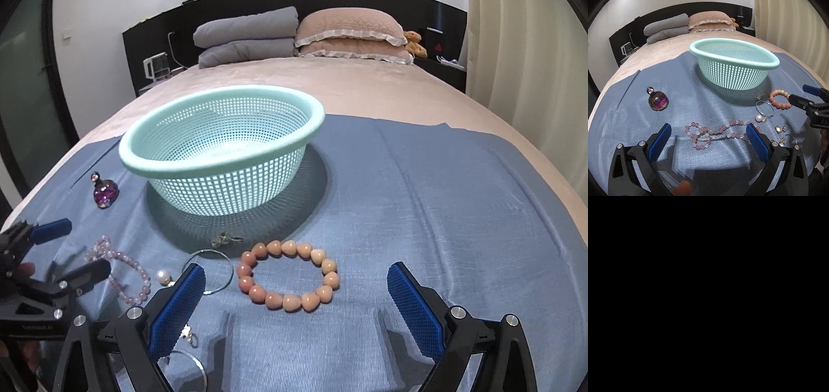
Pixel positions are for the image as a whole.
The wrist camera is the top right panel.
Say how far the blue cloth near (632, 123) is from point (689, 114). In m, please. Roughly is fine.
0.13 metres
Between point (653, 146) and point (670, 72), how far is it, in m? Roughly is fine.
0.23 metres
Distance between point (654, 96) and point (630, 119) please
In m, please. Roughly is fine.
0.08 metres
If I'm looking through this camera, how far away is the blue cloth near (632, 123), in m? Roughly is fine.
0.14 metres
